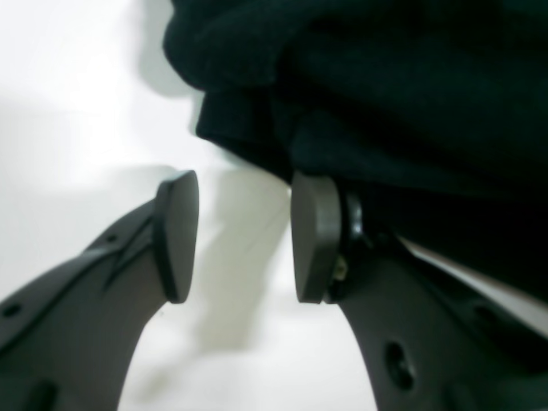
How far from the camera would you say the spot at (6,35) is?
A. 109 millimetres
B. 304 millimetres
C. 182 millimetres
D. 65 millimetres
A.
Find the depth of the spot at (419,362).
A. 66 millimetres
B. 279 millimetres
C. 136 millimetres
A.
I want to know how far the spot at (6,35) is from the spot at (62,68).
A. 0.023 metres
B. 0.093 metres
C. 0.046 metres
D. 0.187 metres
A.
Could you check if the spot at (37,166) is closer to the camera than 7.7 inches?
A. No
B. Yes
B.
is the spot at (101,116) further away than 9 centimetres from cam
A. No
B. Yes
B.
